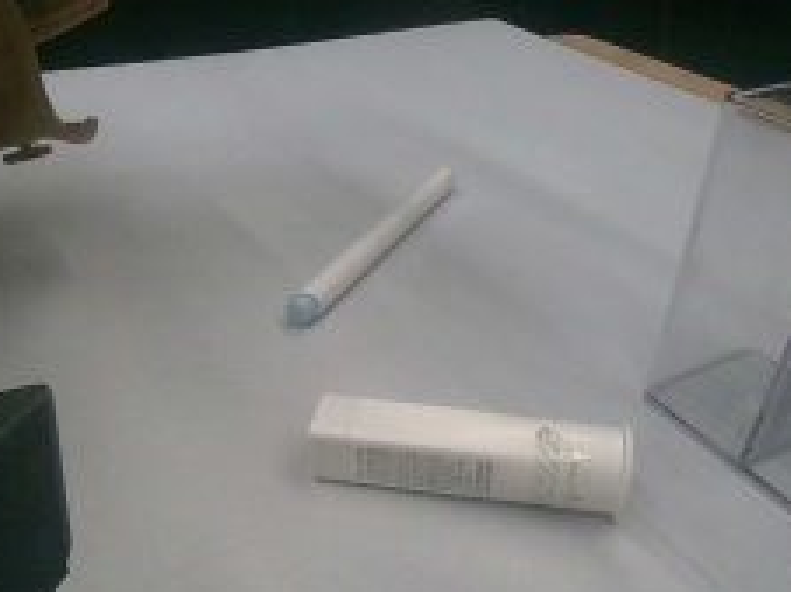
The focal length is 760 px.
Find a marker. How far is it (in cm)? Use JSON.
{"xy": [372, 246], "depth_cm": 32.5}
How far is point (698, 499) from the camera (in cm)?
22.2
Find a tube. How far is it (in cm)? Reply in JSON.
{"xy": [467, 453], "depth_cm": 20.8}
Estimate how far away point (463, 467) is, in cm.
21.0
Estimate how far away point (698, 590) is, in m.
0.20
